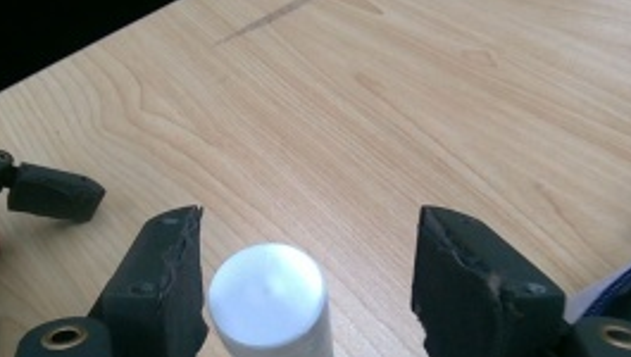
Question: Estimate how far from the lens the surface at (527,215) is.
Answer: 0.231m

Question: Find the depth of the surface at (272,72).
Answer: 0.315m

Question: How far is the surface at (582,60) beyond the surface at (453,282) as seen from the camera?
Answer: 0.207m

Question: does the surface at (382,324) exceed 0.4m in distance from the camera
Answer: no

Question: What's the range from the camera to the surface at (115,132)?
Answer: 0.296m

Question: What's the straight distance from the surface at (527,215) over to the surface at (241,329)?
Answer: 0.164m

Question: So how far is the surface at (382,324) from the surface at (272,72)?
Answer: 0.173m

